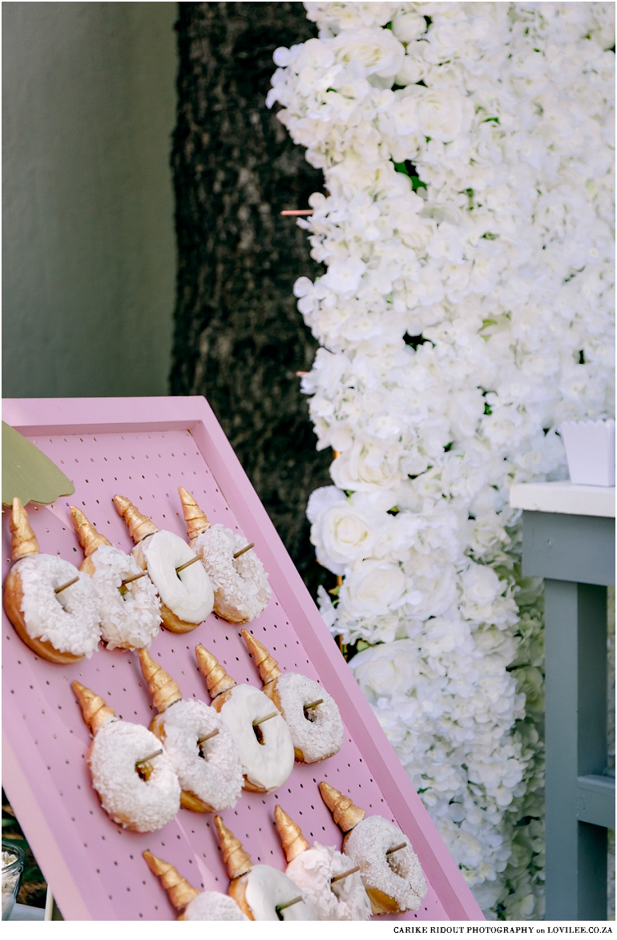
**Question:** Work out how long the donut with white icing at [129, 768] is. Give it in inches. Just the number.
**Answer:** 4.7

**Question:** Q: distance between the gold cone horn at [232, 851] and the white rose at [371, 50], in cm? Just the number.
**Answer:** 99.7

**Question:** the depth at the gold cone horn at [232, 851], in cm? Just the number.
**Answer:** 90.5

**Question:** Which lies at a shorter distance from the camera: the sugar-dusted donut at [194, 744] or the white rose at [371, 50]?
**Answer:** sugar-dusted donut

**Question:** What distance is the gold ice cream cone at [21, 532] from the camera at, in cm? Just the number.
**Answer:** 89.3

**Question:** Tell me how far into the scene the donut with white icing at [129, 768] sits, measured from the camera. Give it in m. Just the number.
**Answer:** 0.857

